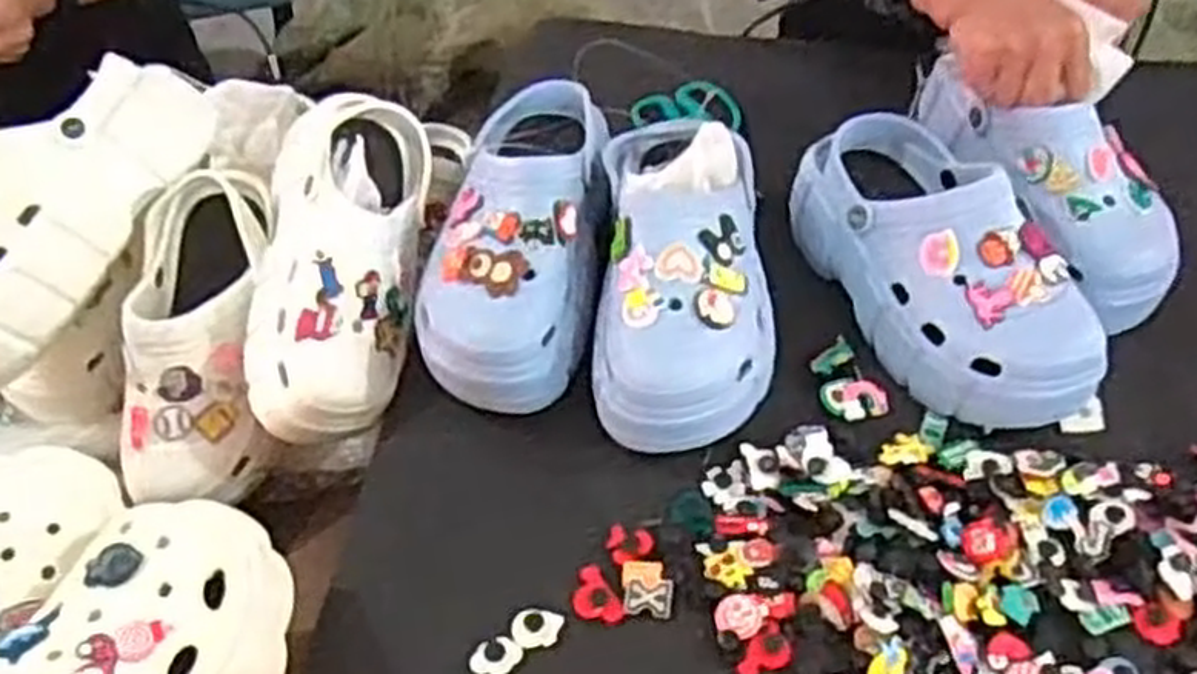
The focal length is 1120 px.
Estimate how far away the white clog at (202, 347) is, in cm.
79.9
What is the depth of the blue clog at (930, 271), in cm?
74.1
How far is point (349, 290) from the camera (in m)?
0.724
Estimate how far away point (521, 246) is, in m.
0.715
